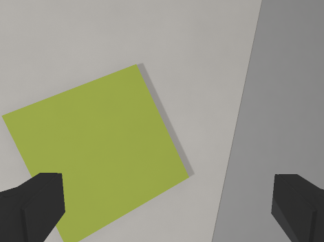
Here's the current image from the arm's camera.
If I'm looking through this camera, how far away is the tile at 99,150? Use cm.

19.1

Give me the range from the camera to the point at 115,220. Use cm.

19.3

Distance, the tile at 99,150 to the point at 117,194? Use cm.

3.8

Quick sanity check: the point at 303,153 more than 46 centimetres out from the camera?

Yes.

